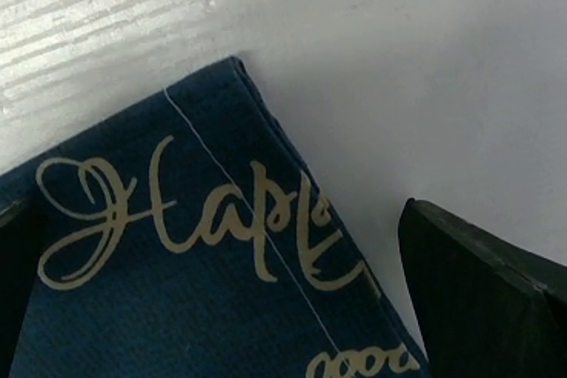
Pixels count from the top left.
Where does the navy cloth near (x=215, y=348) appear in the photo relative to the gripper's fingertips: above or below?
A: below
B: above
A
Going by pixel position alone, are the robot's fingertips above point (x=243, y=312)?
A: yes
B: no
A
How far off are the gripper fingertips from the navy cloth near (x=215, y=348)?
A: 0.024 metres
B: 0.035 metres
B
